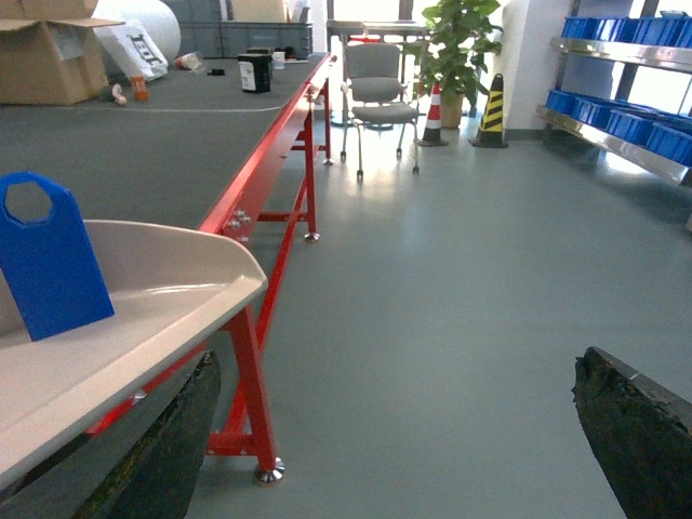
point <213, 210> vs point <637, 451> nearer - Point <637, 451>.
distance from point <204, 418> to point <154, 51> - 243.9 cm.
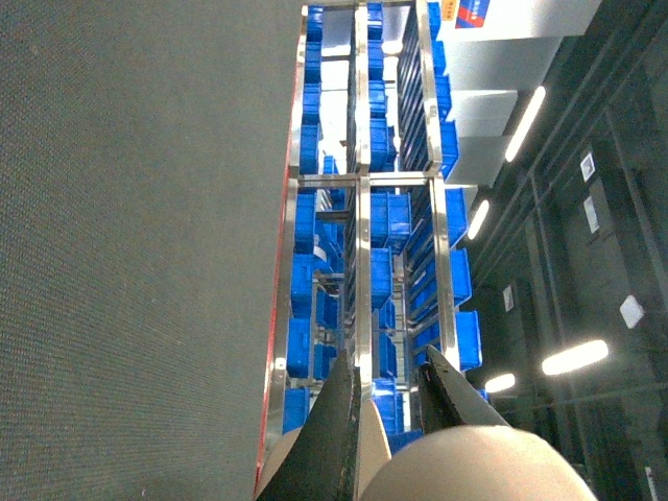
point <403, 456> vs point <239, 267> nearer - Point <403, 456>.
distance from point <110, 475> to point <122, 261> - 12.8 cm.
